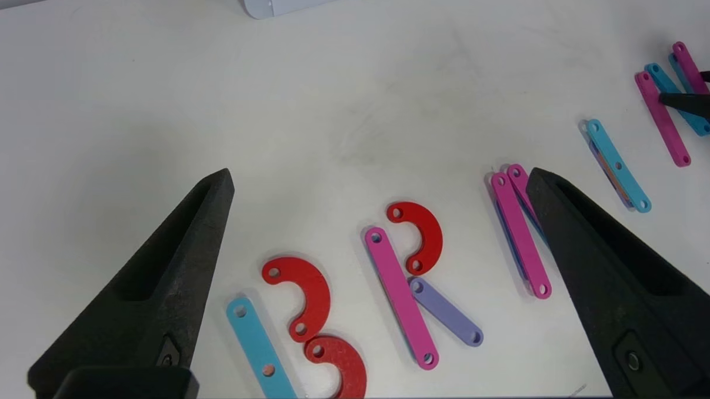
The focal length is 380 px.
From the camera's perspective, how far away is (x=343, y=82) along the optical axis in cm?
37.0

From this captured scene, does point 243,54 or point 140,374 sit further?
point 243,54

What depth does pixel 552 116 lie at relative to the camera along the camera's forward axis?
0.43m

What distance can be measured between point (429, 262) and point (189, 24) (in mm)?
311

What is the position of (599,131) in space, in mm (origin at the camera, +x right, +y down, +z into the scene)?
(276, -76, 427)

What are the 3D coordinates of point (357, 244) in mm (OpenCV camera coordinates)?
(2, 40, 340)

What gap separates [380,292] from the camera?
0.34m

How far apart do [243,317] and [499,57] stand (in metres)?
0.38

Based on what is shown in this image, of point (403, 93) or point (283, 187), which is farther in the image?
point (403, 93)

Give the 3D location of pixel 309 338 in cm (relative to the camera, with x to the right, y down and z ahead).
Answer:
(-3.7, 11.2, 30.8)

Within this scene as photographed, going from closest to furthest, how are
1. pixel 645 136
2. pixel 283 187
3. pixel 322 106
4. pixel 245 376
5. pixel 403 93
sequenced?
pixel 245 376, pixel 283 187, pixel 322 106, pixel 403 93, pixel 645 136

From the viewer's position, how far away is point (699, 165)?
46.9 cm

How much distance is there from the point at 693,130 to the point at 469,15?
32.7 centimetres

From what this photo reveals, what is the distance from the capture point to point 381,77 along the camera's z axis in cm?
38.2

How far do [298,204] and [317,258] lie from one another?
0.05 m

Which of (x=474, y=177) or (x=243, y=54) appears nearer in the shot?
(x=243, y=54)

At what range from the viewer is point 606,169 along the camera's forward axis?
425 mm

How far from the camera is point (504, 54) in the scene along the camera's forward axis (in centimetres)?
42.8

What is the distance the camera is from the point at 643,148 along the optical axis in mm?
452

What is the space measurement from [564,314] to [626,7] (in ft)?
1.36

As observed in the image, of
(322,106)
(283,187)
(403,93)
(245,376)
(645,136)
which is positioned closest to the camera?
(245,376)

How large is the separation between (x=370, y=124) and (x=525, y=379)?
0.28m

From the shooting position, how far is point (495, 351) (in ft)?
1.16
